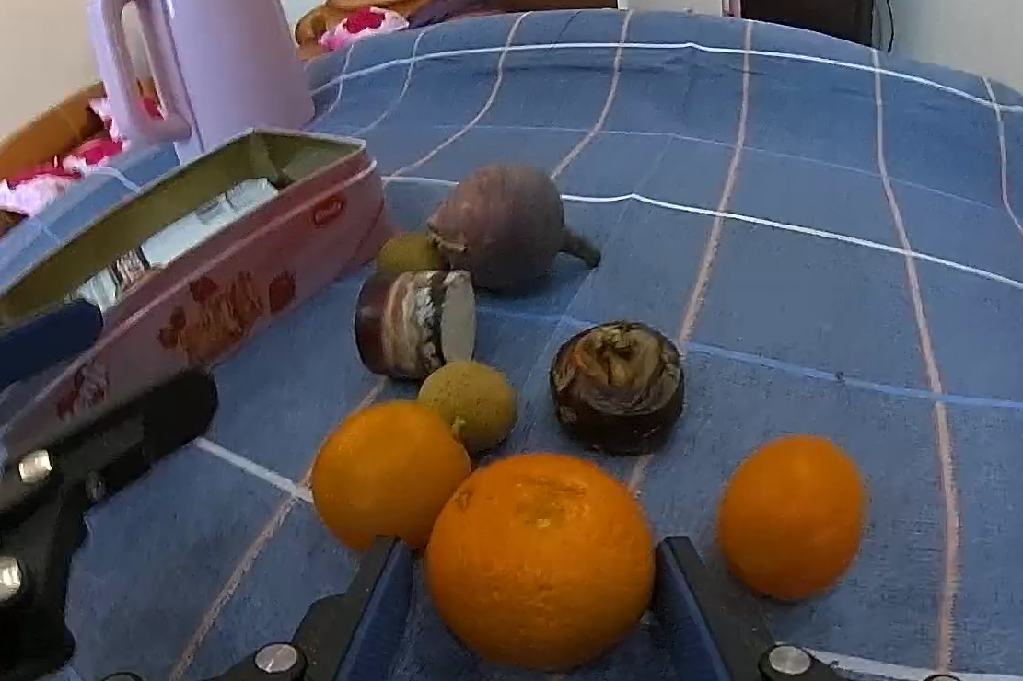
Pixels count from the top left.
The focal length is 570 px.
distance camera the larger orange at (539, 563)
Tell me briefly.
98 millimetres.
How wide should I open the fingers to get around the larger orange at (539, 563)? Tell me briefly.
Around 45 millimetres across.
